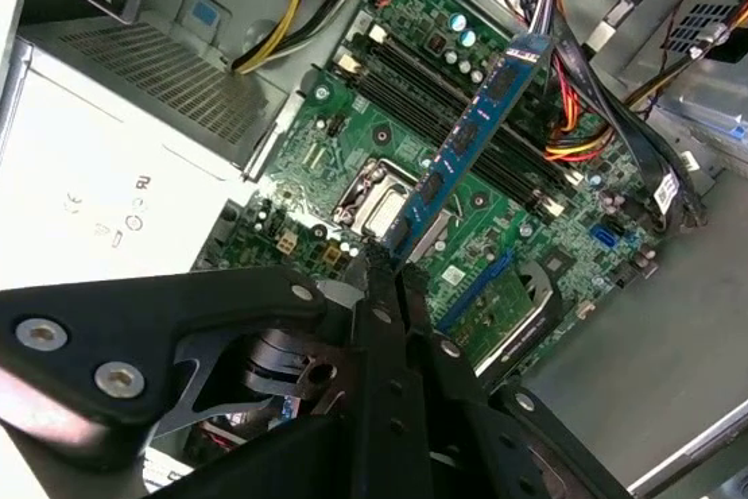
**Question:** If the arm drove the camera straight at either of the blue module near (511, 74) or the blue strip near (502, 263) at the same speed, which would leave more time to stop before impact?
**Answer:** the blue strip

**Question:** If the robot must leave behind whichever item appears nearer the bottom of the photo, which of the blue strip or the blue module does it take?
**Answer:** the blue module

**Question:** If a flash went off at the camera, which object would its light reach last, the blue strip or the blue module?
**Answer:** the blue strip

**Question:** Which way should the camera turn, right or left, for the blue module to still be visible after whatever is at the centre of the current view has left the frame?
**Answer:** right

